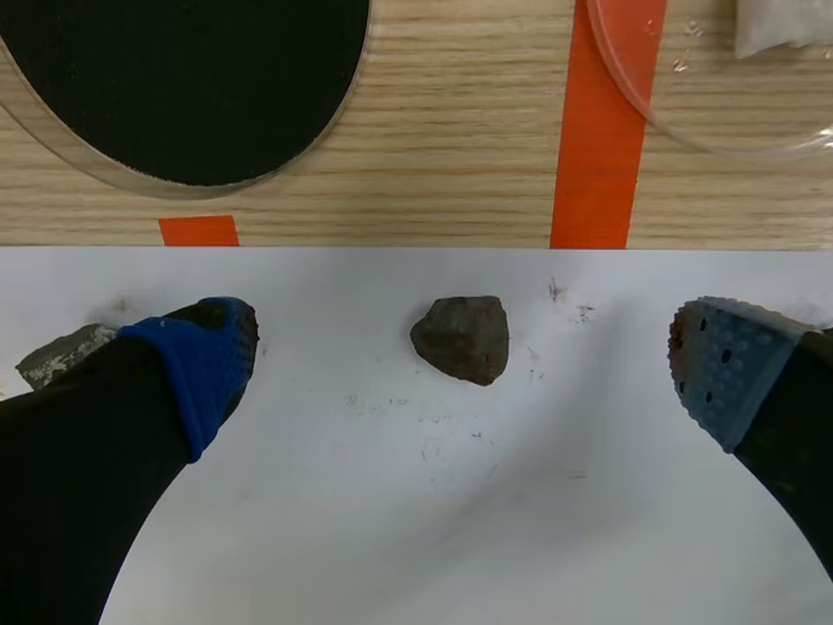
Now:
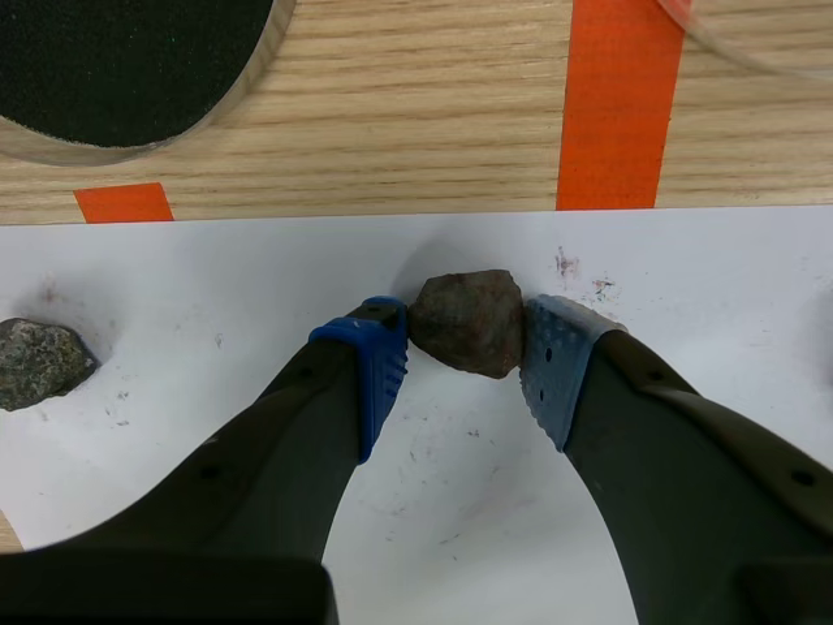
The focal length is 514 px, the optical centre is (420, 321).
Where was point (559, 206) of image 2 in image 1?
[551, 245]
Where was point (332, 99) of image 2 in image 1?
[378, 156]
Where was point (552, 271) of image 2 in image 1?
[546, 297]
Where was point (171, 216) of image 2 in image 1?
[237, 242]
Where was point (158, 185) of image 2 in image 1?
[230, 217]
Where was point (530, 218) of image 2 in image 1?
[529, 253]
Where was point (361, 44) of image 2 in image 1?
[404, 117]
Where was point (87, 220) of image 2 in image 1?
[166, 243]
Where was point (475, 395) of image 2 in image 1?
[479, 400]
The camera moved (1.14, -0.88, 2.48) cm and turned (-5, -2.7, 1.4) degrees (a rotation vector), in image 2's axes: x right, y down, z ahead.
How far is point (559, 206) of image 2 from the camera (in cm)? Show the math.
Match in image 1: (551, 245)
Lens distortion: small
Corrected for the turn = (551, 245) rotated by (5, 2.7, -1.4) degrees = (577, 193)
Shift in x = 577 − 559 = 18 px
Pixels from centre = 577 − 420 = 157 px
Depth = (focal length × move right − pixels from centre × move ahead) ÷ shift = (514 × 1.14 − 157 × 2.48) ÷ 18 = (585.96 − 389.36) ÷ 18 = 196.6 ÷ 18 = 10.9 cm
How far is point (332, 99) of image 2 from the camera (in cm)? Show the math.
Match in image 1: (378, 156)
Lens distortion: small
Corrected for the turn = (378, 156) rotated by (5, 2.7, -1.4) degrees = (397, 106)
Shift in x = 397 − 332 = 65 px
Pixels from centre = 397 − 420 = -23 px
Depth = (focal length × move right − pixels from centre × move ahead) ÷ shift = (514 × 1.14 − (-23) × 2.48) ÷ 65 = (585.96 − (-57.04)) ÷ 65 = 643 ÷ 65 = 9.9 cm
